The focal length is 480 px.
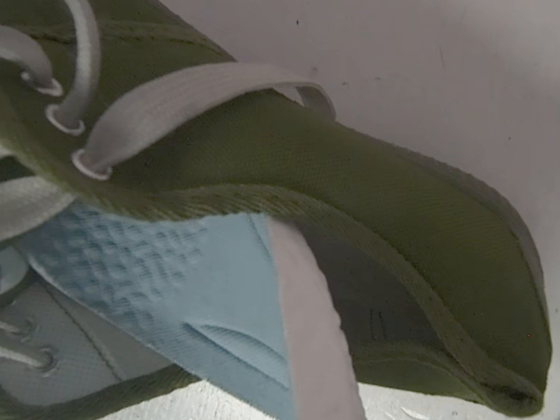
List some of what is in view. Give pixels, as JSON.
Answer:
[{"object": "insole", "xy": [159, 293]}, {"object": "shoe", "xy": [263, 157]}]

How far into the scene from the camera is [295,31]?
0.208 m

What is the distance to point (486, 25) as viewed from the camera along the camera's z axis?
184mm

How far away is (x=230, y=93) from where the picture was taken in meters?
0.114

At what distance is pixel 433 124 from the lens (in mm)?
191

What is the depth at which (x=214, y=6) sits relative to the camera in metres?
0.219

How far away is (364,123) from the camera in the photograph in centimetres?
19.9

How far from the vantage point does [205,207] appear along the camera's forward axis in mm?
103

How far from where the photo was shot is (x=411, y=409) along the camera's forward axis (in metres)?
0.197
